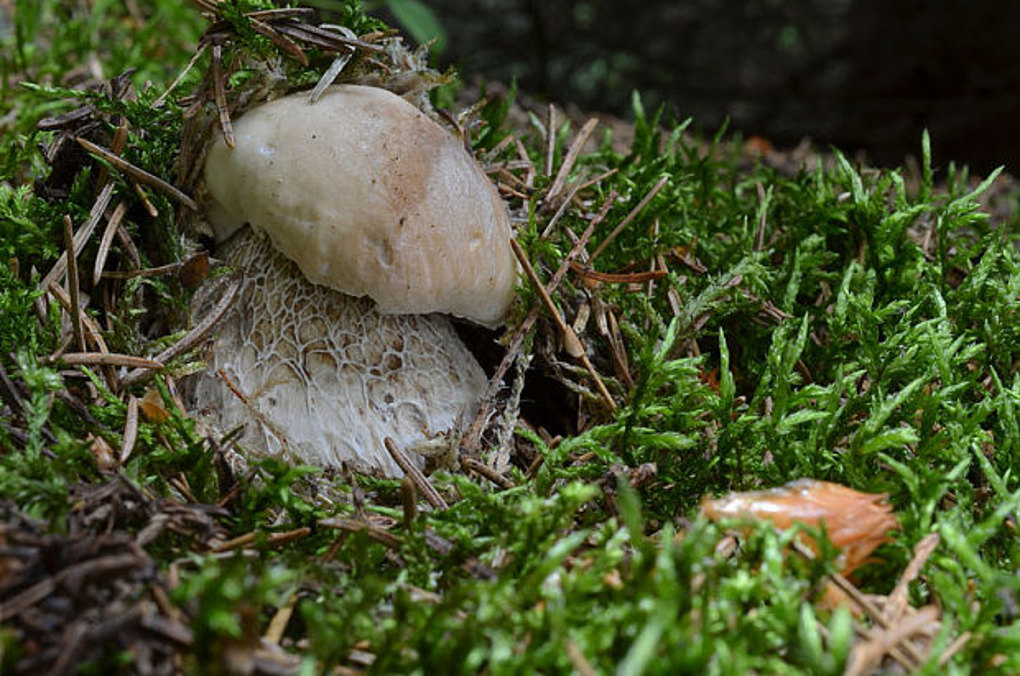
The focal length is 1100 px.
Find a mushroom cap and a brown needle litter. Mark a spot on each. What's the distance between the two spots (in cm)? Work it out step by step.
Mushroom cap: pixel (367, 201), depth ≈ 13.9 cm
Brown needle litter: pixel (561, 324), depth ≈ 16.0 cm
Difference across the image ≈ 3.0 cm
Depth difference = 16.0 - 13.9 = 2.1 cm
Straight-line distance = sqrt(difference across the image^2 + depth difference^2) = sqrt(3.0^2 + 2.1^2) = 3.7 cm
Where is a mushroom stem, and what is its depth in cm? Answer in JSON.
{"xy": [329, 370], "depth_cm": 15.1}
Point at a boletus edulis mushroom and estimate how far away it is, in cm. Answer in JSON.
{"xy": [349, 277], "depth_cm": 14.1}
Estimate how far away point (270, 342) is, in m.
0.151
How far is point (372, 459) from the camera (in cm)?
15.1
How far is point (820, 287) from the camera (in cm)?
18.5
